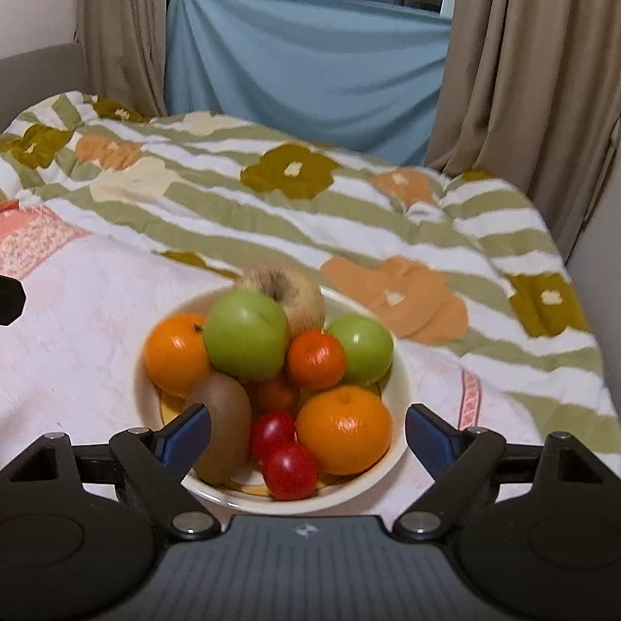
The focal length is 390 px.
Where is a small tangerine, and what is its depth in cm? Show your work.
Location: (315, 360)
Edge pixels: (308, 391), (324, 331)
Size in pixels = √((324 − 308)² + (391 − 331)²) = 62 px
True size ≈ 3.8 cm
Depth = focal length × true size / size in pixels = 390 × 3.8 / 62 = 23.9 cm
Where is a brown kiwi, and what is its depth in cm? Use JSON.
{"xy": [222, 415], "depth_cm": 20.3}
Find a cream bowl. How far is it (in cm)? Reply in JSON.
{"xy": [403, 373], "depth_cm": 27.3}
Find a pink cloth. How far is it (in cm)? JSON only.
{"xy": [41, 363], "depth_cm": 26.8}
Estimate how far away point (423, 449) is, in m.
0.11
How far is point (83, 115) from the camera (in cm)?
109.8
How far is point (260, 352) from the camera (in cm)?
21.5
